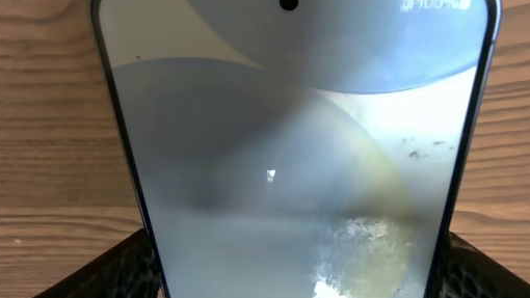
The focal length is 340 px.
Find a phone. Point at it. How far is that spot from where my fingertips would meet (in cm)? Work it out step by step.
Where the fingertips would meet: at (297, 246), depth ≈ 9.5 cm
Phone: at (296, 75), depth ≈ 6.8 cm
Ahead = object depth - fingertip depth = 6.8 - 9.5 = -2.7 cm
Right of the fingertips ≈ 0.0 cm
Down from the fingertips ≈ -4.4 cm
Distance = sqrt(ahead^2 + right^2 + down^2) = sqrt((-2.7)^2 + 0.0^2 + (-4.4)^2) = 5.2 cm
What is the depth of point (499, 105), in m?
0.172
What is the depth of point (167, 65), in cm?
6.8
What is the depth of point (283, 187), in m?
0.079
